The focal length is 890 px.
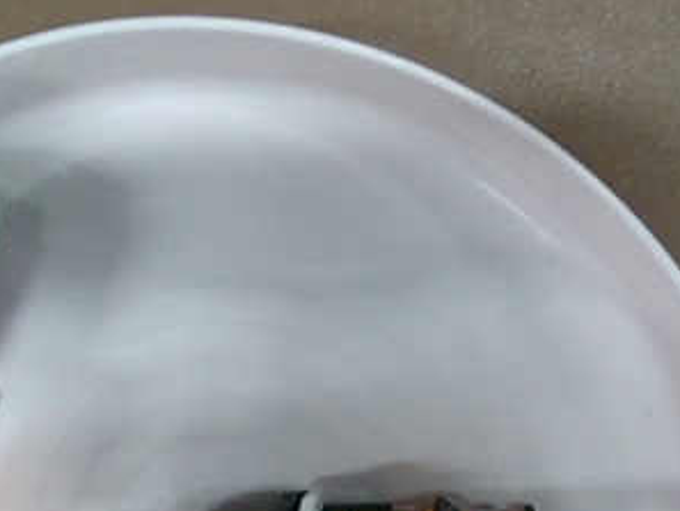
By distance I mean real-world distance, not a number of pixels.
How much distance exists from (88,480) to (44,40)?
0.251 feet

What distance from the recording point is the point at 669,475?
141 mm

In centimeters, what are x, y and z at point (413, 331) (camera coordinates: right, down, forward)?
(1.2, 1.3, 14.7)

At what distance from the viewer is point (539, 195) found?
13.5cm

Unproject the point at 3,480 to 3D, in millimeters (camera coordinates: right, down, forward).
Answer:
(-61, 41, 163)

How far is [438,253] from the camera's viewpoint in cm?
14.3

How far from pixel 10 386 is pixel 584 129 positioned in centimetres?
10.8

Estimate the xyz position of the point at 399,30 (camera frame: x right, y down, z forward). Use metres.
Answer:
(0.010, -0.036, 0.145)

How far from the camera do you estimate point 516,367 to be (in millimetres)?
145

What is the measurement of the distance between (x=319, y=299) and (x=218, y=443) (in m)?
0.032

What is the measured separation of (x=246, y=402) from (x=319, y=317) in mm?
20

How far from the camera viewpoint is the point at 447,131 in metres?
0.136

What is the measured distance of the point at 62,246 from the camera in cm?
15.2

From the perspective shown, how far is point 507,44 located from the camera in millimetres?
142

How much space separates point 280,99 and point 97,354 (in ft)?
0.180

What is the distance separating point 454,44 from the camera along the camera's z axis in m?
0.144

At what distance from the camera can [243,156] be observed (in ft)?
0.476

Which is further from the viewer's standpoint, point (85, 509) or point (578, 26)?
point (85, 509)

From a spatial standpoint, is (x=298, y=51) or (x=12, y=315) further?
(x=12, y=315)
